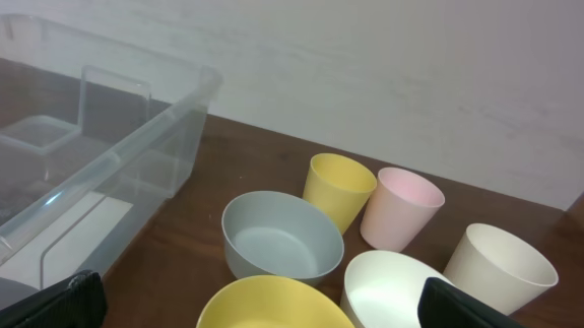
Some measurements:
Q: Would the pink cup seen at [405, 202] need to be nudged right or left to be horizontally centred in the image?
A: Left.
Q: Locate the yellow bowl seen at [270, 323] first; is the pink cup seen at [405, 202] on its left or right side in the image?
A: Right.
Q: is the yellow cup seen at [335, 168] more than 10 centimeters across
Return a boolean.
A: False
